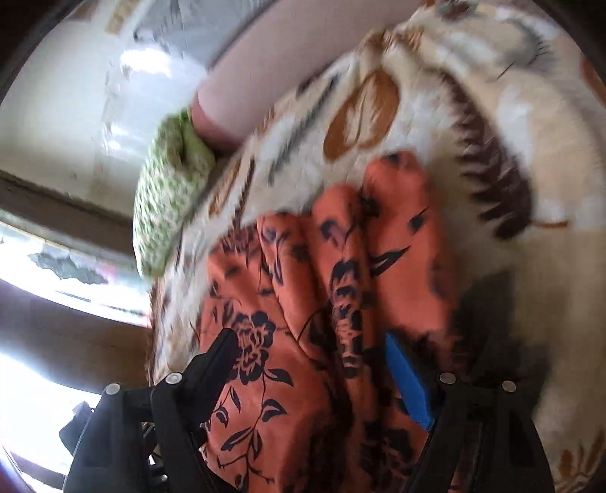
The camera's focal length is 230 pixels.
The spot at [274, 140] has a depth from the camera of 32.0 cm.
